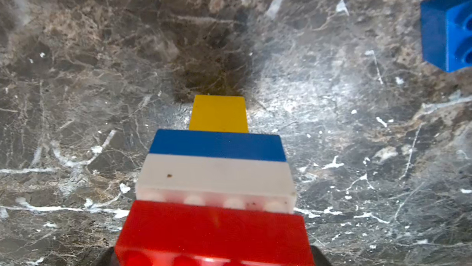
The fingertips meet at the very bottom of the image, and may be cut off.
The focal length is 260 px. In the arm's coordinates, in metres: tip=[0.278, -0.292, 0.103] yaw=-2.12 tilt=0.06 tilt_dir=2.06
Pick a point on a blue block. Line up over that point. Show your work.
Blue block: pixel (471, 20)
Spot straight below the gripper: (211, 263)
Offset right in the picture: about 0.118 m
Offset up in the picture: about 0.069 m
Picture right, in the arm's axes = (cos(yaw), sin(yaw)) = (cos(-2.12), sin(-2.12)) = (-0.522, -0.853)
Picture up, in the arm's axes = (-sin(yaw), cos(yaw)) = (0.853, -0.522)
Move = offset right * picture right + offset up * picture up = 0.118 * (-0.522, -0.853) + 0.069 * (0.853, -0.522) = (-0.003, -0.137) m
Goal = tip + move = (0.278, -0.292) + (-0.003, -0.137) = (0.275, -0.429) m
Distance to move = sqrt((-0.003)^2 + (-0.137)^2) = 0.137 m
Lined up before moving (within 0.02 m)? 0.137 >= 0.02, so no
